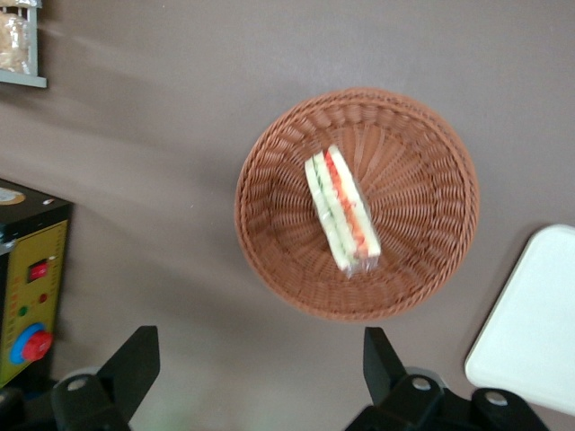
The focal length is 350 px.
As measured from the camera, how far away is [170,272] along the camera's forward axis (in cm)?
52.9

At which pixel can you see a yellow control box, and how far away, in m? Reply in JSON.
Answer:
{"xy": [31, 315], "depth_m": 0.490}

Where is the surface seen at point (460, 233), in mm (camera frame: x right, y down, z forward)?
(208, 16, 423)

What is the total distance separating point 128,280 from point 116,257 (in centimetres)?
4.1

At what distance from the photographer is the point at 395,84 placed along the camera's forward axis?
1.416 ft

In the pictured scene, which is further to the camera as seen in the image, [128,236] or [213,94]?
[128,236]

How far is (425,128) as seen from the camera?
395 mm

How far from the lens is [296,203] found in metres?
0.469

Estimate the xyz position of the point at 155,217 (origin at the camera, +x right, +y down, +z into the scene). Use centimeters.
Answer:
(-19.5, -0.4, 50.6)

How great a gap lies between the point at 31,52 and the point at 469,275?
0.643m

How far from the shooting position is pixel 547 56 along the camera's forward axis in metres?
0.410

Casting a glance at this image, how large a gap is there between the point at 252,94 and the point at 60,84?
0.260 m

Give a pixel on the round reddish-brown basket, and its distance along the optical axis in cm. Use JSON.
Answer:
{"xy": [269, 260], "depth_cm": 47.0}

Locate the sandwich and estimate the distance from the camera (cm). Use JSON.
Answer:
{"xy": [341, 215], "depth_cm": 38.1}

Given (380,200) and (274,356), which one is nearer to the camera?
(380,200)

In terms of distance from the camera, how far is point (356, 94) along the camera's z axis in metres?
0.383

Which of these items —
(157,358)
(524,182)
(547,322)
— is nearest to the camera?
(157,358)

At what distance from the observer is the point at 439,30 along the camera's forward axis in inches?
16.18

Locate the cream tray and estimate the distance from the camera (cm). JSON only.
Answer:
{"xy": [531, 332], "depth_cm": 50.5}

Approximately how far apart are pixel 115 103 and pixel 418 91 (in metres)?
0.396

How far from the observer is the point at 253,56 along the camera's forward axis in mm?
436
